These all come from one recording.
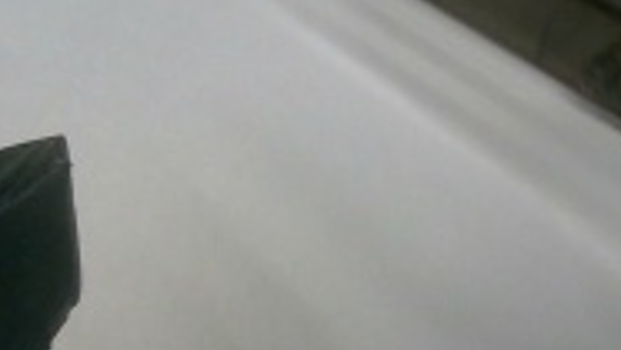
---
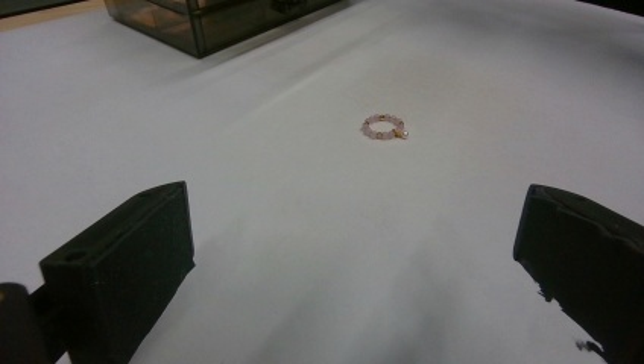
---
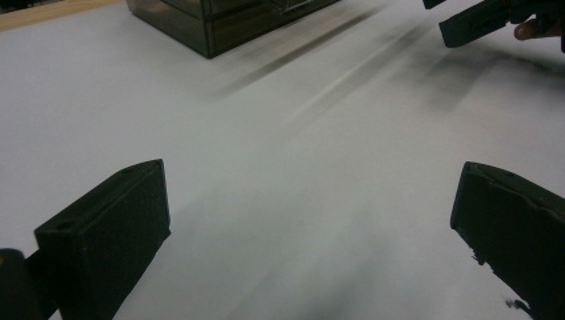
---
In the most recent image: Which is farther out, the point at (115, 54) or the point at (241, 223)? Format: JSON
{"estimate": "point at (115, 54)"}
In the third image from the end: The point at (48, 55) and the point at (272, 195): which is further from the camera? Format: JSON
{"estimate": "point at (48, 55)"}
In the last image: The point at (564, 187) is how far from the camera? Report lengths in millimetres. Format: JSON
{"estimate_mm": 193}
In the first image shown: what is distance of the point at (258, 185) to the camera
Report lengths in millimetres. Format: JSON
{"estimate_mm": 209}
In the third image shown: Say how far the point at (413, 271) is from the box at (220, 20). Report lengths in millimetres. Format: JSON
{"estimate_mm": 238}
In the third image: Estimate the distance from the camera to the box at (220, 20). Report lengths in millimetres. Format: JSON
{"estimate_mm": 250}
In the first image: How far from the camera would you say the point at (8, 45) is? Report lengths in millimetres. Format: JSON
{"estimate_mm": 250}
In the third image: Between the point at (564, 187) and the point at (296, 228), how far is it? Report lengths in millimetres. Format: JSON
{"estimate_mm": 185}
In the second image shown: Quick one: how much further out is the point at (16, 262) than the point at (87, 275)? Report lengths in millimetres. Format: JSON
{"estimate_mm": 86}
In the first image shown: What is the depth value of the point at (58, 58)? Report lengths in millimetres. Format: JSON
{"estimate_mm": 244}
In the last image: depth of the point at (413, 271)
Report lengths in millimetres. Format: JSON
{"estimate_mm": 147}
